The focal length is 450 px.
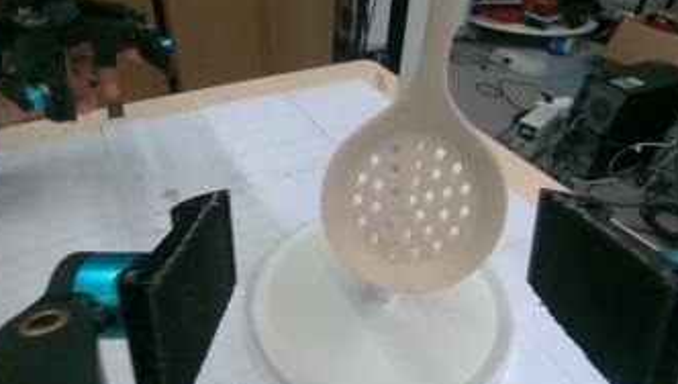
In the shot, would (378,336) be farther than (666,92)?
No

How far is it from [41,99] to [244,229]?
0.636 ft

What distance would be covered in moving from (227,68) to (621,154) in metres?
1.62

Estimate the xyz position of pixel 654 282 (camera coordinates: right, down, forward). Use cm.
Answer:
(4.9, 1.4, 6.9)

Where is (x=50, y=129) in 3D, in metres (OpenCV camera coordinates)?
(-0.369, -0.079, 0.562)

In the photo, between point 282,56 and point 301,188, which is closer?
point 301,188

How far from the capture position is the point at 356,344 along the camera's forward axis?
0.32m

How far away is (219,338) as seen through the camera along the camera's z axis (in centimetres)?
33.0

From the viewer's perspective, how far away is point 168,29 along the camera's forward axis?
1.79 metres

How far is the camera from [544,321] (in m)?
0.35

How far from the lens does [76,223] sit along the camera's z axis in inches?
16.71

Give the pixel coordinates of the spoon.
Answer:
(411,209)

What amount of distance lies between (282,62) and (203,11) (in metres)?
0.44

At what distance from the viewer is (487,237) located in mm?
239

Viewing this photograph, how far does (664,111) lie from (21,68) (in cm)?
184.6

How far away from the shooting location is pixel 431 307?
347 millimetres

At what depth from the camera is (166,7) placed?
1.75 meters

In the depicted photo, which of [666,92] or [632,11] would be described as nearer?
[666,92]
